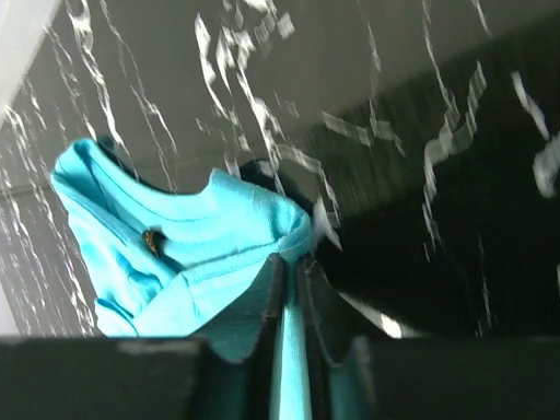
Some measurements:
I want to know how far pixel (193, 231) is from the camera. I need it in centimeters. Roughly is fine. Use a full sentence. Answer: From where the picture was taken, pixel (193, 231) is about 20cm away.
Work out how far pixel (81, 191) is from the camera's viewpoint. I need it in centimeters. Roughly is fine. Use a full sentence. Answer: Pixel (81, 191) is at a depth of 27cm.
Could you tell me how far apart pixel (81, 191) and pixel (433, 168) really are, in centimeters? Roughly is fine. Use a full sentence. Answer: Between pixel (81, 191) and pixel (433, 168), the distance is 23cm.
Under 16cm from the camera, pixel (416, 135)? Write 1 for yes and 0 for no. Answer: 1
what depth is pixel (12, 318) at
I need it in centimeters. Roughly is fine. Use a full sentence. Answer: Seen from the camera, pixel (12, 318) lies at a depth of 84cm.
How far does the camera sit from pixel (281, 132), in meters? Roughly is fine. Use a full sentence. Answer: The estimated depth of pixel (281, 132) from the camera is 0.14m.
